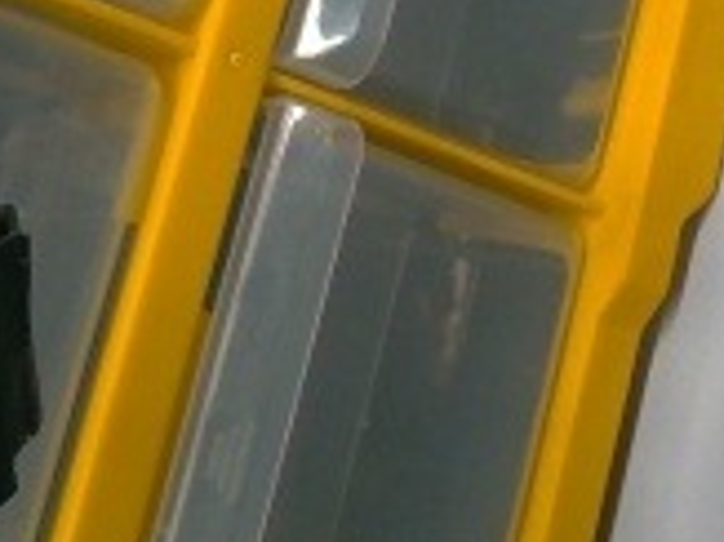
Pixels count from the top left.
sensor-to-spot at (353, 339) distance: 17.7cm
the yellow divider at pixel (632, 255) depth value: 19.8cm
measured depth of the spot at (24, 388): 9.0cm
